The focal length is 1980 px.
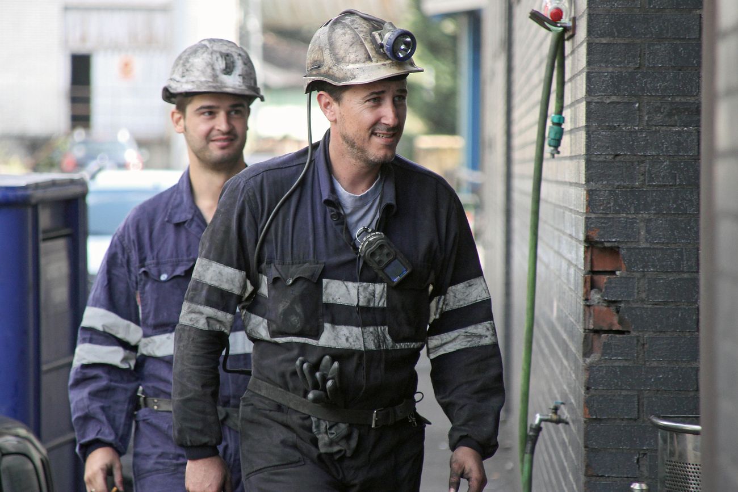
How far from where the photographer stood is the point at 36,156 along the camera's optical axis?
6209cm

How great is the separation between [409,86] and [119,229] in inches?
2356

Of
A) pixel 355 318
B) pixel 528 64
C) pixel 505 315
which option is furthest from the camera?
pixel 505 315

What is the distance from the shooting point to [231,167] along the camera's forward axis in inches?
302

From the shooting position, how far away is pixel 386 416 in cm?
576

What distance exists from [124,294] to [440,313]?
1528 millimetres

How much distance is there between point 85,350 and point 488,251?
17.9 metres

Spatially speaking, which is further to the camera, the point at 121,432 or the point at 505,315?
the point at 505,315

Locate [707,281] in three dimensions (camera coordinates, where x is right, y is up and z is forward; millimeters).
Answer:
(526, -55, 3076)

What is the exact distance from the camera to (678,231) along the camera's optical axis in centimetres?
589

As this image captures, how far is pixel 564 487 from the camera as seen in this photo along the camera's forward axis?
7000 millimetres

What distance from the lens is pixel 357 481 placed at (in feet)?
18.6

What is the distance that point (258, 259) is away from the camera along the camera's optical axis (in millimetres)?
5898

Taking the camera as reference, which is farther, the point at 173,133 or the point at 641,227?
the point at 173,133

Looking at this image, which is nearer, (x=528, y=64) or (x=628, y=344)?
(x=628, y=344)

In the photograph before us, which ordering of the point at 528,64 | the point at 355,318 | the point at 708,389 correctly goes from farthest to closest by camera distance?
the point at 528,64
the point at 355,318
the point at 708,389

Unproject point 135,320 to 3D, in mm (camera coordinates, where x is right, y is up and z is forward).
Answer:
(-858, -275, 7270)

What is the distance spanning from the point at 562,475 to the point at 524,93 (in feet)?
14.9

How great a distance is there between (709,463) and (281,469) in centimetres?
276

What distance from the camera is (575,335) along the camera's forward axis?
6.41 meters

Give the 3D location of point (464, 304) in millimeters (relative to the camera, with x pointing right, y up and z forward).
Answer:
(299, -183, 6184)

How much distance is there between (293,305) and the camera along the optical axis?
225 inches

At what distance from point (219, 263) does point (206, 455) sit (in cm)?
57
